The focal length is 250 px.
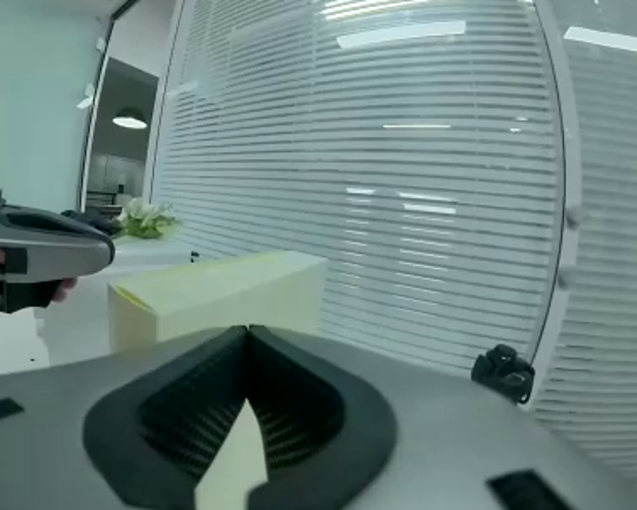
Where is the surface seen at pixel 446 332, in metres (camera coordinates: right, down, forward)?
(0.237, 0.146, 0.475)

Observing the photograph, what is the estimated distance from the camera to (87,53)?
81.1 centimetres

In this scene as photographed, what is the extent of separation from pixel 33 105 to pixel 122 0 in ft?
2.835

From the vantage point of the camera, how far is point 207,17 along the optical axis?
603 mm

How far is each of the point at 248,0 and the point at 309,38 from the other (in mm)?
321

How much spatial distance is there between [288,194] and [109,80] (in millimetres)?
1894

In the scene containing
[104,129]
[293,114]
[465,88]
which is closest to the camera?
[465,88]

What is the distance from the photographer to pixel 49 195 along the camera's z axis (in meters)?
0.913

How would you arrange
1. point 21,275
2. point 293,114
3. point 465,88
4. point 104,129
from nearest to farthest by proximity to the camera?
point 21,275 < point 465,88 < point 293,114 < point 104,129

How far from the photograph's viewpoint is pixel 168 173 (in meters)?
0.716

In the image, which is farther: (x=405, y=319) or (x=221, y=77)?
(x=221, y=77)

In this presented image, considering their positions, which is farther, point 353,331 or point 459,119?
point 353,331

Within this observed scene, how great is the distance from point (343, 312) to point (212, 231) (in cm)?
40.2

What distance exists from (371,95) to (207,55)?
58.1 centimetres

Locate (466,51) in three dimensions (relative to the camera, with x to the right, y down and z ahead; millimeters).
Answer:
(316, -370, 392)

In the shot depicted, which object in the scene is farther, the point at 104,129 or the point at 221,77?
the point at 104,129

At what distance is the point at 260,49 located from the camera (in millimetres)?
551

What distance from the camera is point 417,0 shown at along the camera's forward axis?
39.8 cm

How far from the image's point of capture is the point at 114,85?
1.221 m

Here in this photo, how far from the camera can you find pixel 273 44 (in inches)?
21.05

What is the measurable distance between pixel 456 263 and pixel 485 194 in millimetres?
130

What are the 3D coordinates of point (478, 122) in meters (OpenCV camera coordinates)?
(0.304, -0.222, 0.413)

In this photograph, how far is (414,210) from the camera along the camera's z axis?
480mm
